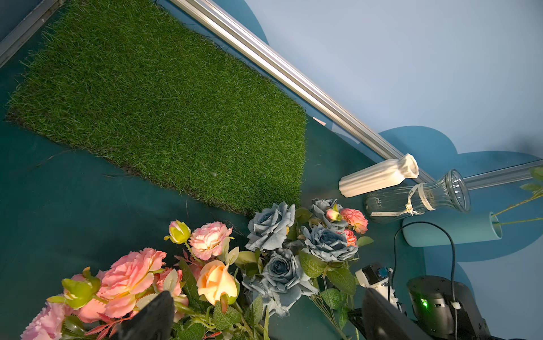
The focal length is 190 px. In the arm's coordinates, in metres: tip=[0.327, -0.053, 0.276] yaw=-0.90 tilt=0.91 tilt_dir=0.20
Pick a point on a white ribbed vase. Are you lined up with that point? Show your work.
White ribbed vase: at (387, 174)
Going straight down, the gripper lands at: (192, 265)
Error right in the image ~ 0.380 m
Error up in the image ~ 0.170 m
Image right, in the arm's axes = (cos(yaw), sin(yaw)) = (cos(-0.90), sin(-0.90)) = (0.622, -0.783)
Image up, in the arm's axes = (-sin(yaw), cos(yaw)) = (0.783, 0.622)
Move = error right * image right + error up * image up = 0.380 * (0.622, -0.783) + 0.170 * (0.783, 0.622) = (0.369, -0.192) m
Goal = tip + move = (0.327, -0.053) + (0.369, -0.192) = (0.696, -0.245) m
Distance to move = sqrt(0.369**2 + (-0.192)**2) = 0.416 m
Lined up (within 0.02 m)? 0.416 >= 0.02, so no
